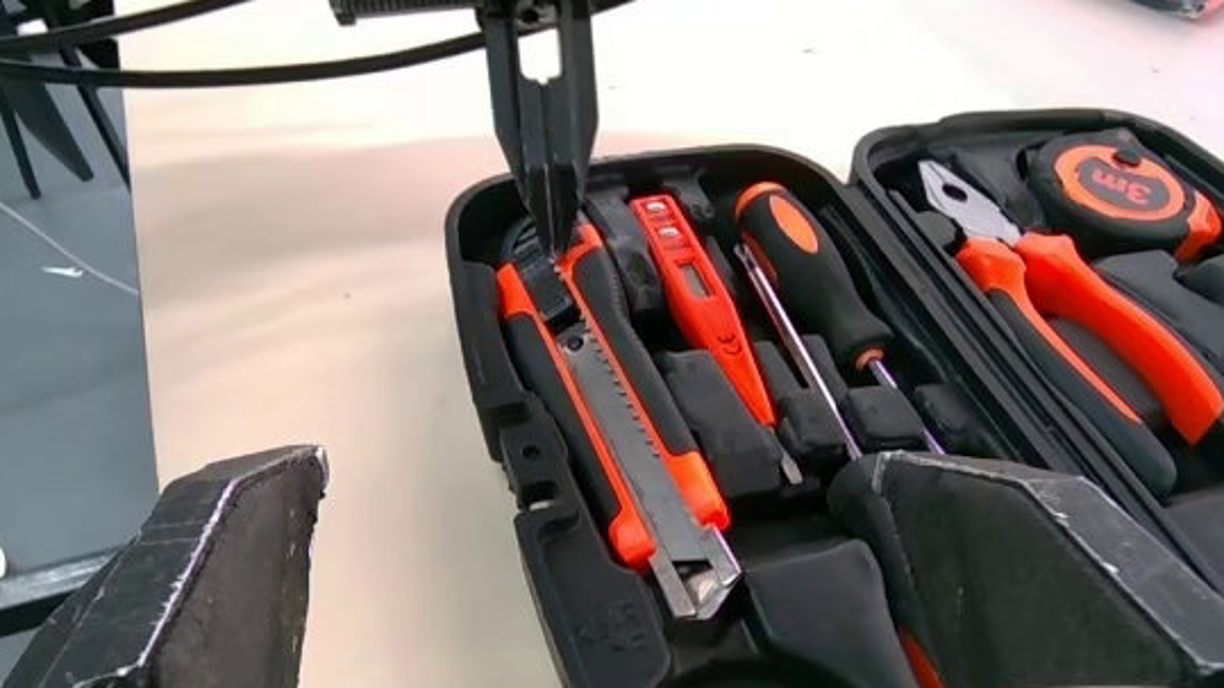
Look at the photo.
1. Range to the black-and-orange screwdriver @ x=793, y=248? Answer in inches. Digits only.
11.1
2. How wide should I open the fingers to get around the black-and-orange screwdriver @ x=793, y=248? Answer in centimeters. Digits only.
2.1
